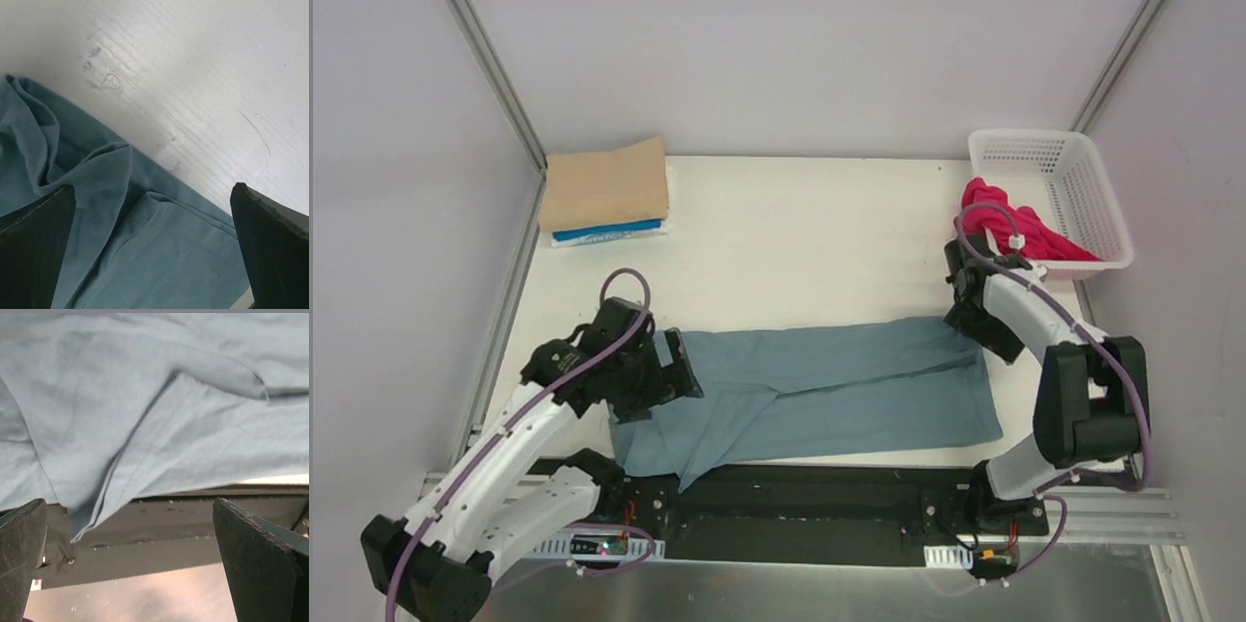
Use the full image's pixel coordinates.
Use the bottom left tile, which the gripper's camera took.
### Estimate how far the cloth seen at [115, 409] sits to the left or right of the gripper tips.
Around 13 millimeters left.

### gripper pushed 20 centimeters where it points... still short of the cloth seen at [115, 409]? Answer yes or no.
no

